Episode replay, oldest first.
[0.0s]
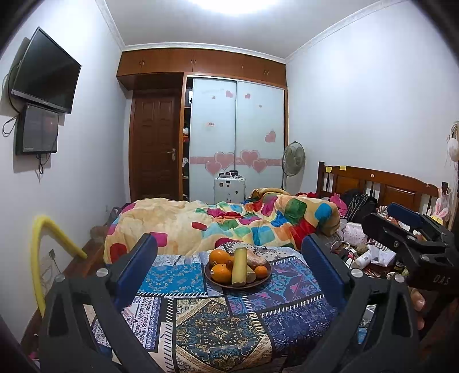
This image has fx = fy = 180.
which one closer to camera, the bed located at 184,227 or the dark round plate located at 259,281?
The dark round plate, it seems.
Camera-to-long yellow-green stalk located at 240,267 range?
Looks like 0.412 meters.
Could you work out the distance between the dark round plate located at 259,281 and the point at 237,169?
Best guess: 2.032 meters.
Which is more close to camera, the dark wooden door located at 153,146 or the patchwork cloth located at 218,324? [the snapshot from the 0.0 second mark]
The patchwork cloth.
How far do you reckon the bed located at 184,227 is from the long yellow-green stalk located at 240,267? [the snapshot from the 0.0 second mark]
approx 0.480 meters
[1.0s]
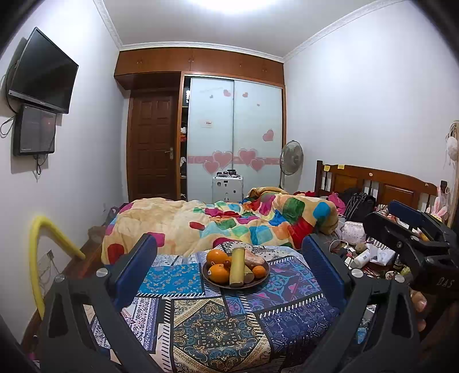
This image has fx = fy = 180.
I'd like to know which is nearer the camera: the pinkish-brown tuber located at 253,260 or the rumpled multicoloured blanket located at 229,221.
It looks like the pinkish-brown tuber is nearer.
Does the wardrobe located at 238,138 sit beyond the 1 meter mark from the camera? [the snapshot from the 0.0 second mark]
yes
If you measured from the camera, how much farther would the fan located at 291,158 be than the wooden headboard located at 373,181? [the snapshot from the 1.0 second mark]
It's 0.864 meters farther away.
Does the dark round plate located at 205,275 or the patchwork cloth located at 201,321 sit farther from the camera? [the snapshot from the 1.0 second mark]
The dark round plate is further away.
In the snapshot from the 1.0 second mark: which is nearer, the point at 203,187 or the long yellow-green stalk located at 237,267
The long yellow-green stalk located at 237,267, it seems.
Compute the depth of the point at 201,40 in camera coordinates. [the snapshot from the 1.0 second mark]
That's 1.827 meters.
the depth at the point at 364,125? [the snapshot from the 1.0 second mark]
It's about 1.160 meters away.
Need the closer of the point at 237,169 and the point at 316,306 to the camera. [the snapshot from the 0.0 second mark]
It looks like the point at 316,306 is nearer.
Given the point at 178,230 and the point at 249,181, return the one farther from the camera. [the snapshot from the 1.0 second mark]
I'd go with the point at 249,181.
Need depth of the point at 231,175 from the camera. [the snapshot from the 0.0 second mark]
It's about 2.137 meters away.
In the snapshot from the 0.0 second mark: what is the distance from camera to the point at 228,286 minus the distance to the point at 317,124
Looks like -1.436 meters.
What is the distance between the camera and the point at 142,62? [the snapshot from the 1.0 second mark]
1.765 meters or so.
